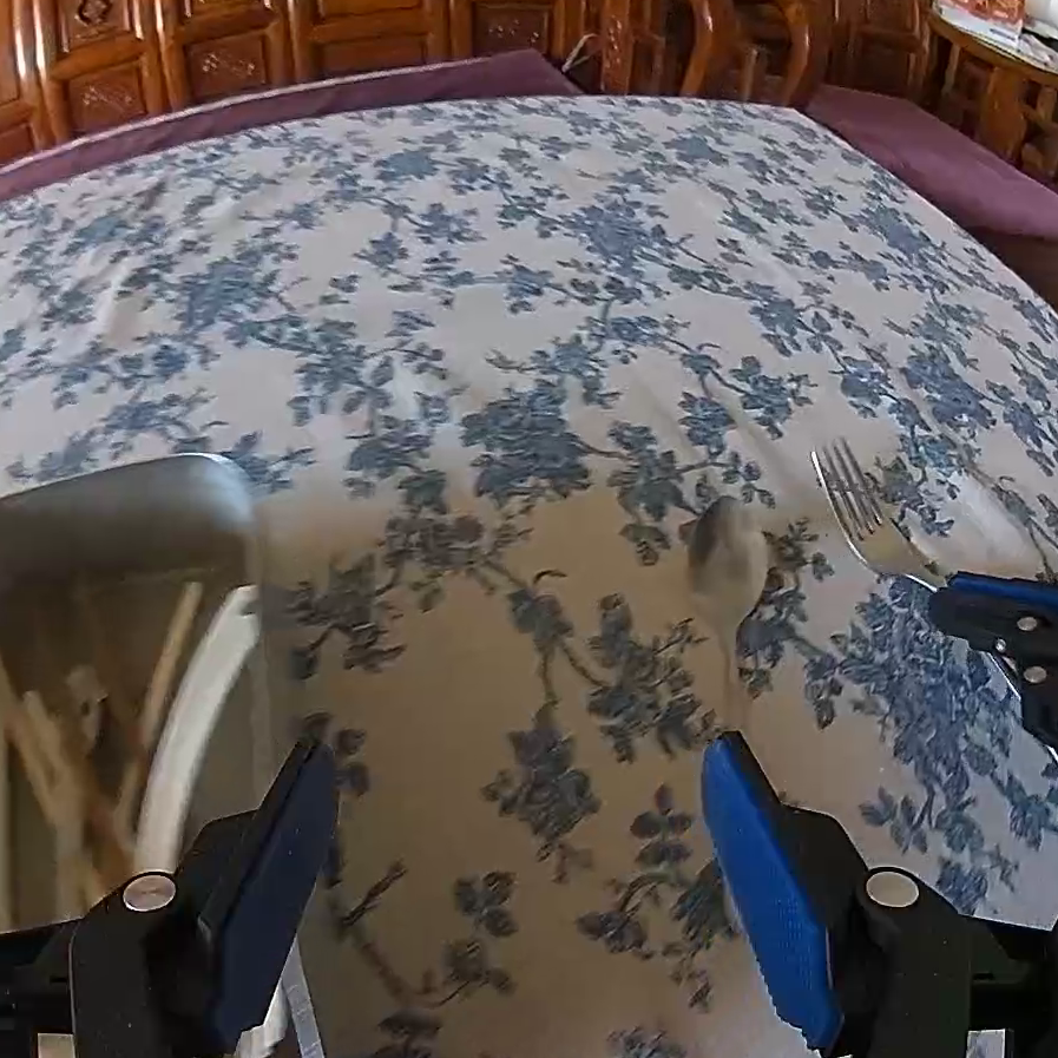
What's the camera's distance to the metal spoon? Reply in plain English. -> Around 25.5 cm.
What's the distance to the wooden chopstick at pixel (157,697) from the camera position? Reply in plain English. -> 20.8 cm.
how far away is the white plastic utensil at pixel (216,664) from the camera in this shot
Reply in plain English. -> Close to 19.0 cm.
